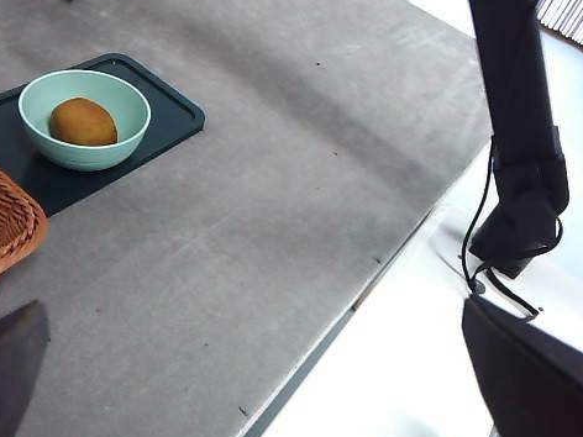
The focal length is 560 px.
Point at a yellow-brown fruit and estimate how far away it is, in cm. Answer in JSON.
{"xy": [82, 120], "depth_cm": 54.3}
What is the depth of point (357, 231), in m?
0.604
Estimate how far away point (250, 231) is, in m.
0.563
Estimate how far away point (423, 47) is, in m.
0.966
